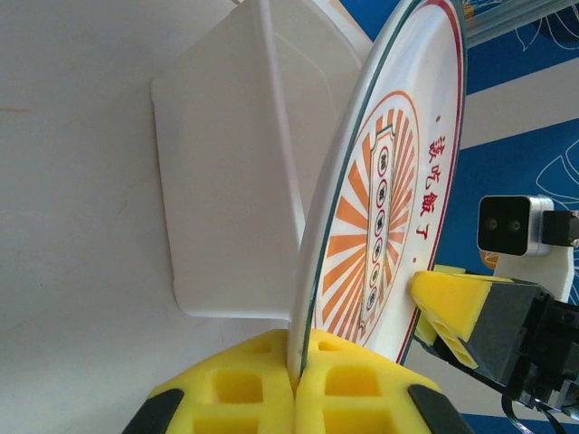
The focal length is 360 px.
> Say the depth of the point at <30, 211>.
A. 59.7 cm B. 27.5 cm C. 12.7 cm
B. 27.5 cm
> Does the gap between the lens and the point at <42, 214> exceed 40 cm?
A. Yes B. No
B. No
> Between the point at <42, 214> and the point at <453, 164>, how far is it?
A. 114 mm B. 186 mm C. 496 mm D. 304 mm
D. 304 mm
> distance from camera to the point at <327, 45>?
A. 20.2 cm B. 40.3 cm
B. 40.3 cm
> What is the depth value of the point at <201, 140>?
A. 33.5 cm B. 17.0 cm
A. 33.5 cm
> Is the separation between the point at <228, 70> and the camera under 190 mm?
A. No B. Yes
A. No
